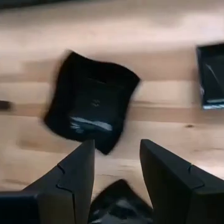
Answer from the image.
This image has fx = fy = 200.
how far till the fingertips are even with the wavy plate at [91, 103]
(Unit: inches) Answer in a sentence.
The fingertips would draw even with the wavy plate at [91, 103] after a forward move of 5.1 inches.
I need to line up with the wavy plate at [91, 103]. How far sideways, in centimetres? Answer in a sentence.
With respect to the gripper tips, the lateral displacement of the wavy plate at [91, 103] is 1.9 centimetres left.
